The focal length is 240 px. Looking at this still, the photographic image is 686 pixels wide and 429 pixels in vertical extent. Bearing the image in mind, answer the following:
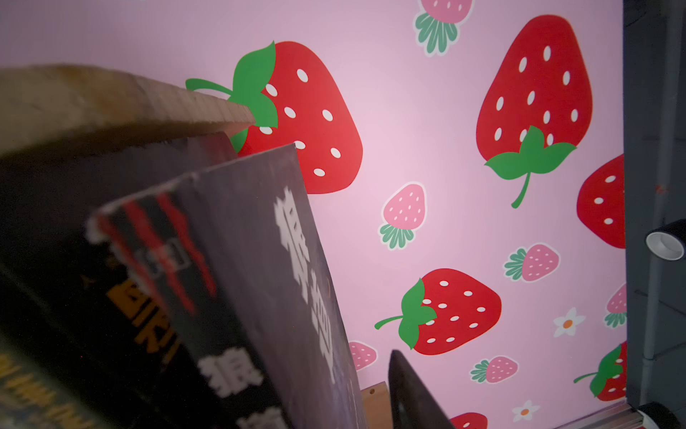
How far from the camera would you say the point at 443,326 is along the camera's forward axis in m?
0.425

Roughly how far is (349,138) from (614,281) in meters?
0.526

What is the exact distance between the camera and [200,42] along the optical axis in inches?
10.53

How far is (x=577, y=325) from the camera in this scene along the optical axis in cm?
45.7

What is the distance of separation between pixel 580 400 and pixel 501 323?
0.991 feet

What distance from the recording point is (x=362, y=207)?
0.347m

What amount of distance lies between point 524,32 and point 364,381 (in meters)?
0.548

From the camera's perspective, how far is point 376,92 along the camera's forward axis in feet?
1.004

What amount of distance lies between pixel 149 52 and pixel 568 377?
85.3cm

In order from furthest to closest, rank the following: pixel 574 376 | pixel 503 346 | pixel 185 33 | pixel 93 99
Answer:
1. pixel 574 376
2. pixel 503 346
3. pixel 185 33
4. pixel 93 99

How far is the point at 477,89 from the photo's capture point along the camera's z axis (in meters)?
0.321

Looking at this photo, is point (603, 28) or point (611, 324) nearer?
point (603, 28)

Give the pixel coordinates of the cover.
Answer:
(259,259)

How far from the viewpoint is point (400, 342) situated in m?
0.424

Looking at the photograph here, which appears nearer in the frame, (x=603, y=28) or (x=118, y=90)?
(x=118, y=90)

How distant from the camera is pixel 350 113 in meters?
0.309

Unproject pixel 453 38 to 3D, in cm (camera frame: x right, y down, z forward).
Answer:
(13.2, -19.7, 30.2)

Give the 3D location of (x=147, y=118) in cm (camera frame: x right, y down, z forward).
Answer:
(-6.2, -2.9, 7.5)
